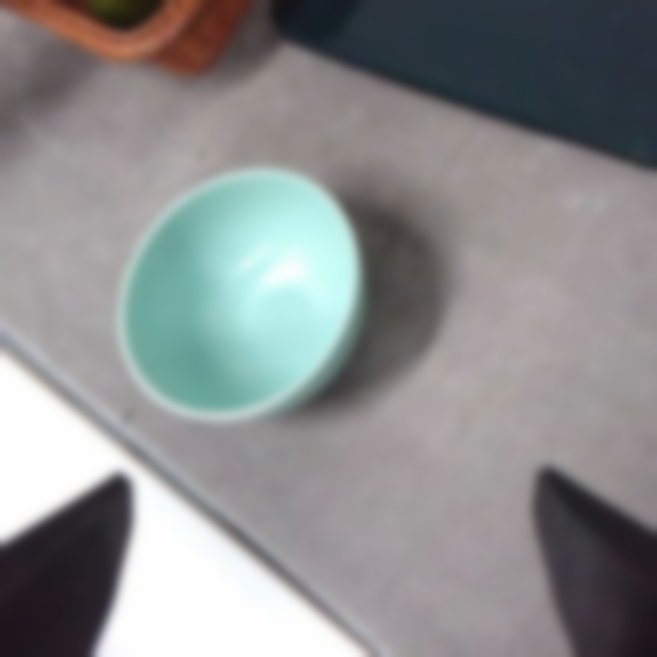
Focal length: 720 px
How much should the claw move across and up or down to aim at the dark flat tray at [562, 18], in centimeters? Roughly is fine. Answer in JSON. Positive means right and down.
{"right_cm": 12, "down_cm": -8}
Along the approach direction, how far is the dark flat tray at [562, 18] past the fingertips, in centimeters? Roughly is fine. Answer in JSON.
{"value_cm": 29}
